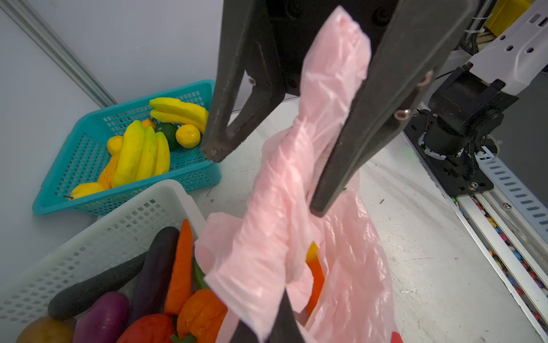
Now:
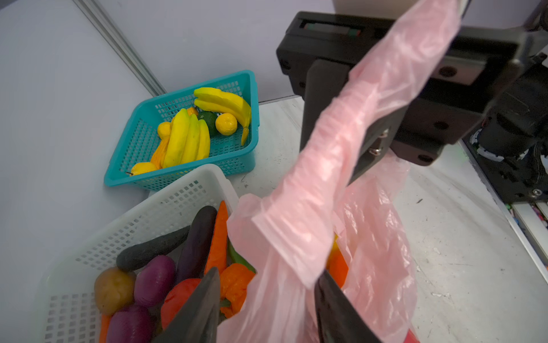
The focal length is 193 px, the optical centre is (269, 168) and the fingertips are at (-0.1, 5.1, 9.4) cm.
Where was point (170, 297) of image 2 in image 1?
[122, 342]
